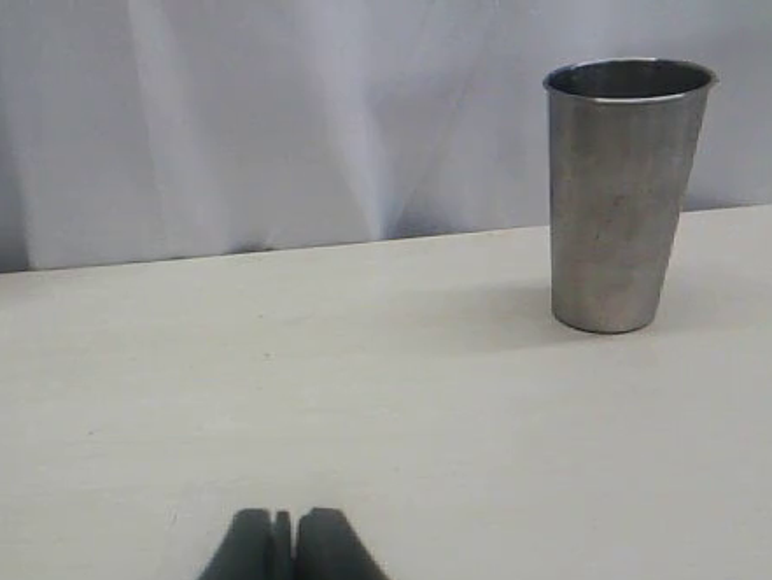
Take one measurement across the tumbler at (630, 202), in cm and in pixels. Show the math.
Real size ≈ 16.4 cm
Edge pixels: (630, 58), (630, 332)
Apparent size = 332 - 58 = 274 px
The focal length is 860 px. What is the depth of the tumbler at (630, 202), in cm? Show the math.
Distance from the camera = focal length · real size / apparent size = 860 · 16.4 / 274 = 51.5 cm
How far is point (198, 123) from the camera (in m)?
0.640
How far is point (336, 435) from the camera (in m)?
0.465
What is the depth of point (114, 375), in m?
0.546
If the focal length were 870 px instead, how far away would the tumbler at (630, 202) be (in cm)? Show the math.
Distance from the camera = focal length · real size / apparent size = 870 · 16.4 / 274 = 52.1 cm
